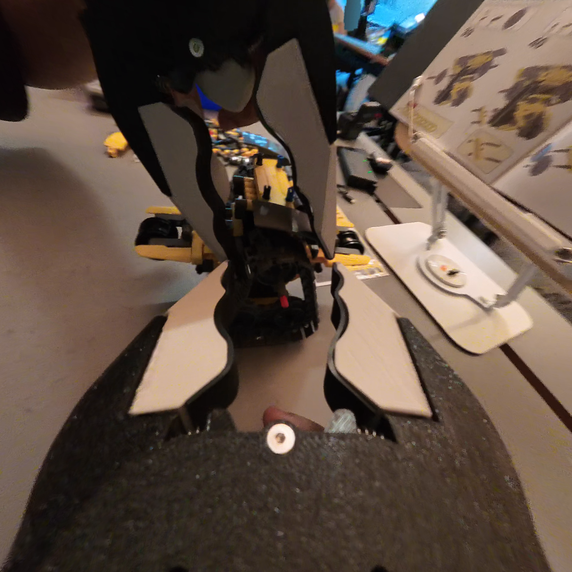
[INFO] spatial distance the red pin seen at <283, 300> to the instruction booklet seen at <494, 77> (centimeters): 30.5
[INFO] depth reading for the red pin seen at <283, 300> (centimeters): 15.4
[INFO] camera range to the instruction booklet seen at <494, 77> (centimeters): 23.3
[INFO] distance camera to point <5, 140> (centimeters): 32.3
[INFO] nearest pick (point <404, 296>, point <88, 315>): point <88, 315>
